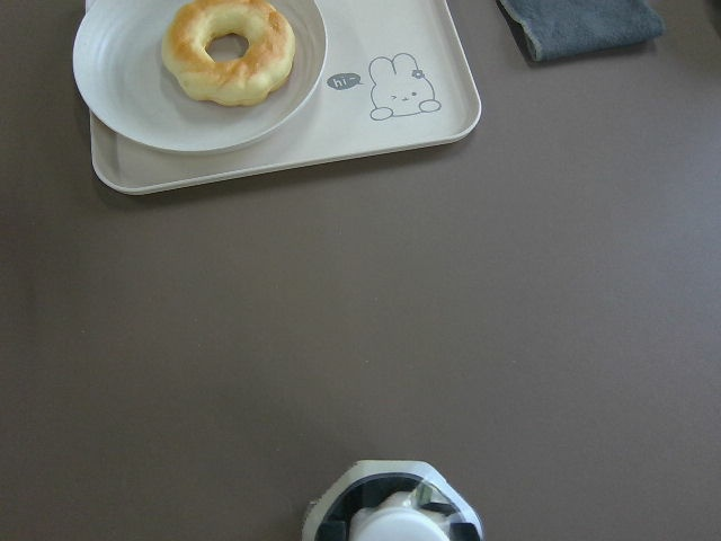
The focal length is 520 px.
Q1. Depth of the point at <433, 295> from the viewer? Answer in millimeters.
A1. 379 mm

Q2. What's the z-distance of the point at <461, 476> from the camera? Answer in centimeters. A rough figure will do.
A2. 34 cm

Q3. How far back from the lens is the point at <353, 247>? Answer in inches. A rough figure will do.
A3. 15 in

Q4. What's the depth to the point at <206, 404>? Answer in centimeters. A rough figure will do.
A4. 35 cm

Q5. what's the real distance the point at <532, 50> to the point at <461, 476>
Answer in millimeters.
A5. 353 mm

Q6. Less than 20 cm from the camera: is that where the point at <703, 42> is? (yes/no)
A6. No

